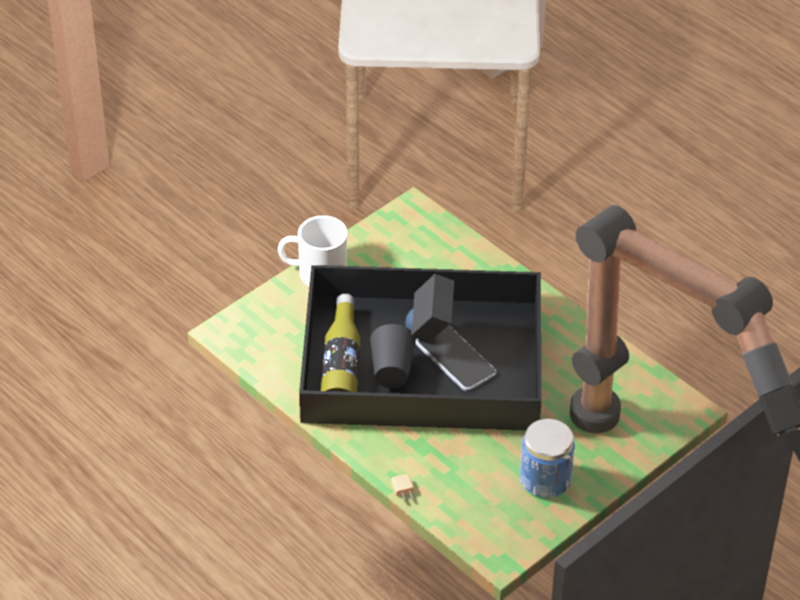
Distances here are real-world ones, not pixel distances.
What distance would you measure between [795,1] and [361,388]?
241.1 centimetres

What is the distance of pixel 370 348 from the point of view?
3828 millimetres

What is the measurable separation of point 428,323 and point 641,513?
56.4cm

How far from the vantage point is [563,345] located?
384.0 cm

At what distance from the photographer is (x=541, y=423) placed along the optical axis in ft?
11.719

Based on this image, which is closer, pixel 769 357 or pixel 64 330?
pixel 769 357

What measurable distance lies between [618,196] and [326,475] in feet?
3.534

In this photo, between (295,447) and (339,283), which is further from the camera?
(295,447)

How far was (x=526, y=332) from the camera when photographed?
3856mm

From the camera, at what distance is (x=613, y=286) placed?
348.6 centimetres

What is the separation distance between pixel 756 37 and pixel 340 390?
231.2 cm

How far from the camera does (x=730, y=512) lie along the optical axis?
11.870 feet

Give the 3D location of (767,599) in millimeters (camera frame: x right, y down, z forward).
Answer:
(726, 592, 4390)

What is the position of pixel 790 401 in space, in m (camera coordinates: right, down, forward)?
(0.587, 0.153, 3.342)

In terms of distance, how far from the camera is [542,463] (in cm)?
353.9

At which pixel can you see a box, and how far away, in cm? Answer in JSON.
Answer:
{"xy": [432, 307], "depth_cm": 371.8}

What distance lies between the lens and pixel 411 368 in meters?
3.796

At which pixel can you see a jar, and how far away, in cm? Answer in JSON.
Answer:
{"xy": [547, 458], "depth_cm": 353.2}

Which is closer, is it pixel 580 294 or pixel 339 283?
pixel 339 283
